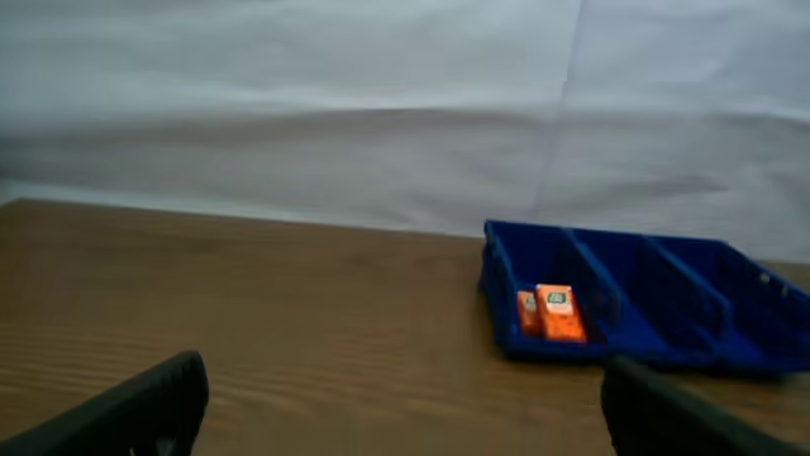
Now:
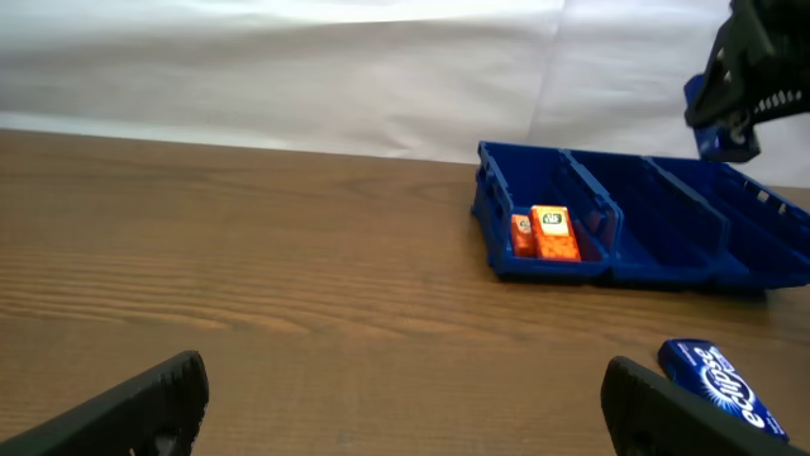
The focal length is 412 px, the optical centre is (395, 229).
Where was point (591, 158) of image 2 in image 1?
[594, 238]
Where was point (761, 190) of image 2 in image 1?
[762, 272]
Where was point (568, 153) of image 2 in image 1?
[571, 232]
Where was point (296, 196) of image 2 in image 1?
[308, 270]
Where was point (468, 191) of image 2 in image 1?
[475, 267]
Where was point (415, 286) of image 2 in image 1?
[422, 365]
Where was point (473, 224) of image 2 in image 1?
[480, 301]
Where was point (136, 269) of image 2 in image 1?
[151, 342]
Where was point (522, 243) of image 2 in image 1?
[528, 321]
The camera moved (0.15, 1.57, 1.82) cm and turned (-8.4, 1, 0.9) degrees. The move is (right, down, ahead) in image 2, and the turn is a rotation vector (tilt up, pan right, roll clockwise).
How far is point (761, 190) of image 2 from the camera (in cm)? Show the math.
In image 1: (762, 272)
Lens distortion: small
Corrected for the turn = (762, 272) rotated by (8.4, -1, -0.9) degrees = (748, 206)
Disparity in y = 206 − 190 = 16 px
Pixels from centre = 206 − 229 = -23 px
Depth = (focal length × move down − pixels from centre × move ahead) ÷ disparity = (412 × 1.57 − (-23) × 1.82) ÷ 16 = (646.84 − (-41.86)) ÷ 16 = 688.7 ÷ 16 = 43.0 cm
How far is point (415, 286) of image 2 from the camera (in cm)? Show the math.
In image 1: (422, 365)
Lens distortion: small
Corrected for the turn = (422, 365) rotated by (8.4, -1, -0.9) degrees = (416, 300)
Disparity in y = 300 − 286 = 14 px
Pixels from centre = 300 − 229 = 71 px
Depth = (focal length × move down − pixels from centre × move ahead) ÷ disparity = (412 × 1.57 − 71 × 1.82) ÷ 14 = (646.84 − 129.22) ÷ 14 = 517.62 ÷ 14 = 37.0 cm
